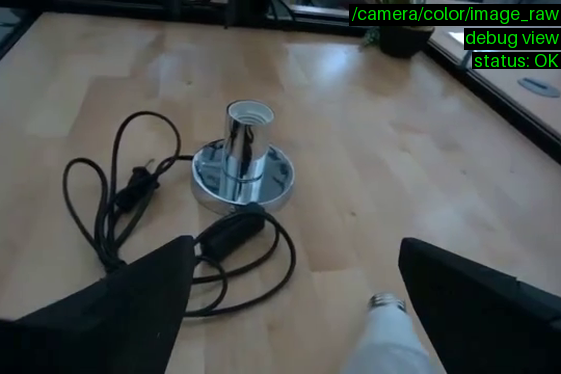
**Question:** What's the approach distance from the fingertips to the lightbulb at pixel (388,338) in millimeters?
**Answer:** 80 mm.

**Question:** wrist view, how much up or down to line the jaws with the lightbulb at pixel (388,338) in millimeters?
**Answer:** 117 mm down.

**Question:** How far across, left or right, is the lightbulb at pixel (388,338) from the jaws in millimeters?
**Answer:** 72 mm to the right.

